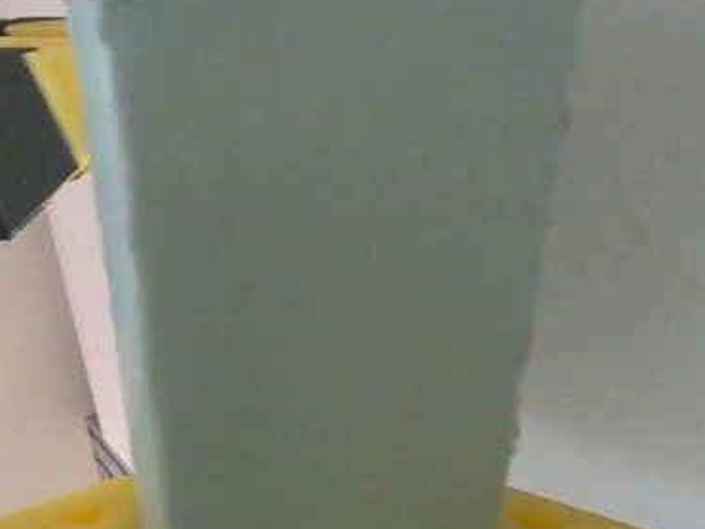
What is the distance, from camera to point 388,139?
5.4 centimetres

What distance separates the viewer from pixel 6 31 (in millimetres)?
237

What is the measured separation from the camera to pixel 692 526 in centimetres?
14.8

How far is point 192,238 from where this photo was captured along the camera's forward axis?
0.053 m

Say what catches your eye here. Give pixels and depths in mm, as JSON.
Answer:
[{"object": "box", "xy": [320, 227], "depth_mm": 55}]

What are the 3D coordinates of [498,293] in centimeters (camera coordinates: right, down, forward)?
(1.2, 0.2, 6.2)

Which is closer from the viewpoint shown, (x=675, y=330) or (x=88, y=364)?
(x=675, y=330)

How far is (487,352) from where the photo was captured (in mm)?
64

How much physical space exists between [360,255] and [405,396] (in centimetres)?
1.4

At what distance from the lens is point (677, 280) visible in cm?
13.6

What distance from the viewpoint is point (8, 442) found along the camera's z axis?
691 millimetres

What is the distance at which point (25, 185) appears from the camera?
0.706ft

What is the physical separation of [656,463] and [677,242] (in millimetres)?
46

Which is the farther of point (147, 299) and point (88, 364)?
point (88, 364)

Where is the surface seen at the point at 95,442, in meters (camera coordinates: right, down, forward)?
(-0.253, 0.175, 0.723)

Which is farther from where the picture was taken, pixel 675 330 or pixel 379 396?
pixel 675 330

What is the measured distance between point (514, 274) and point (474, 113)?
1.4 centimetres

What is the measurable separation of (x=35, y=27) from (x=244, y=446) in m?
0.229
